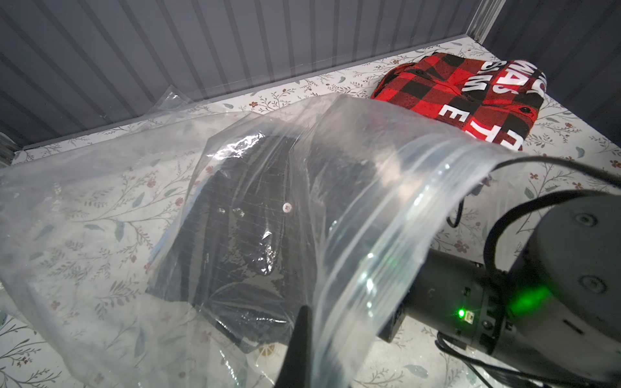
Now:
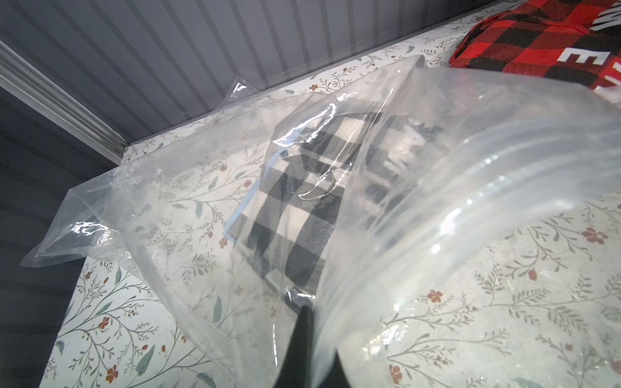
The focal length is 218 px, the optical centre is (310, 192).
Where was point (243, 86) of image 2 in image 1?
[176, 96]
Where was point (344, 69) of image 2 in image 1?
[284, 90]
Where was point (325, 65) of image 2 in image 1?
[266, 83]
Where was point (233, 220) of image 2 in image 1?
[161, 243]
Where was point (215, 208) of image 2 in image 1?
[140, 228]
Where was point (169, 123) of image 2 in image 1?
[82, 126]
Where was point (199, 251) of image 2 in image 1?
[118, 278]
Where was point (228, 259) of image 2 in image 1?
[154, 285]
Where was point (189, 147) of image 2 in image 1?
[108, 158]
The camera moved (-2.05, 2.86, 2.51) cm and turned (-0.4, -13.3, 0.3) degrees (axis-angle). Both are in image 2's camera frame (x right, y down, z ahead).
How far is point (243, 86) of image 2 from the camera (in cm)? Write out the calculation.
In image 1: (176, 96)
Lens distortion: small, but non-square pixels can throw off triangulation
Depth by eye: about 52.8 cm
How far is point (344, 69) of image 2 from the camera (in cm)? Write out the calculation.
In image 1: (284, 90)
Lens distortion: small, but non-square pixels can throw off triangulation
Depth by eye: about 48.3 cm
